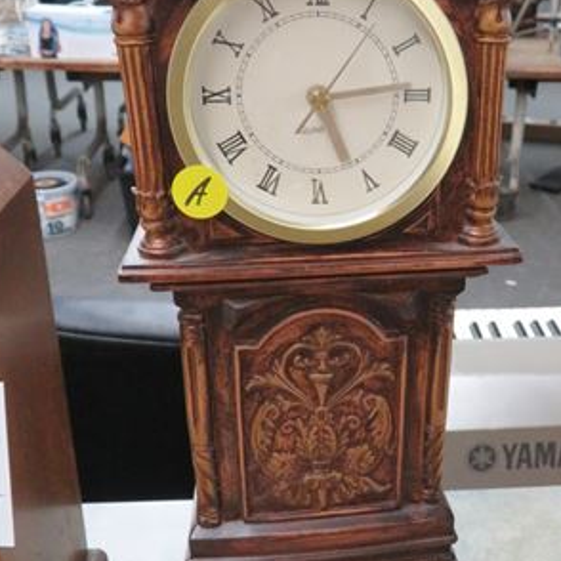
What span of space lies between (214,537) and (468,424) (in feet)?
1.71

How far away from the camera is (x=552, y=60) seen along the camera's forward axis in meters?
3.65

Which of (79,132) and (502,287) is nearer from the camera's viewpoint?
(502,287)

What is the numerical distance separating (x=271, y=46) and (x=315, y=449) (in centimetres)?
39

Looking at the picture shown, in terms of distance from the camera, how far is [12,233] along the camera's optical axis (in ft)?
2.61

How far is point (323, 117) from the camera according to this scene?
0.70 meters

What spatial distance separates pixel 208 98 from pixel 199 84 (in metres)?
0.01

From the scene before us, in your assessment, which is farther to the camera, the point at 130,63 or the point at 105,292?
the point at 105,292

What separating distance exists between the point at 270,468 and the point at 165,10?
1.46 feet

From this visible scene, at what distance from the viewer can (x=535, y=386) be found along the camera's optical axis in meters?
1.25

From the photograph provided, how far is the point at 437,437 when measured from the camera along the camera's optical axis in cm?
83

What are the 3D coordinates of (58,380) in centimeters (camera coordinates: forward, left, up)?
(93, 24, -11)

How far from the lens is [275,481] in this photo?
0.84 m

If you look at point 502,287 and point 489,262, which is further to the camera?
point 502,287

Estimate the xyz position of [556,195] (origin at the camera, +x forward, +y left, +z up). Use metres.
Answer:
(4.05, -1.41, 0.44)

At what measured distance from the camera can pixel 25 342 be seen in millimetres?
824

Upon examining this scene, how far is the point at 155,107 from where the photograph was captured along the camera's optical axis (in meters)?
0.68

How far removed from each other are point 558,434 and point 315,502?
1.76ft

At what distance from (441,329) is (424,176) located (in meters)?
0.16

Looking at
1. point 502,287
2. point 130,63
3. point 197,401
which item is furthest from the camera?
point 502,287

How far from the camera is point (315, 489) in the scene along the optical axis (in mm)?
844

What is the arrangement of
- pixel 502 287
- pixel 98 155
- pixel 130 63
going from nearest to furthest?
1. pixel 130 63
2. pixel 502 287
3. pixel 98 155

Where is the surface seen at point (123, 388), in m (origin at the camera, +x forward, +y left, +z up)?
(1.41, 0.26, -0.18)
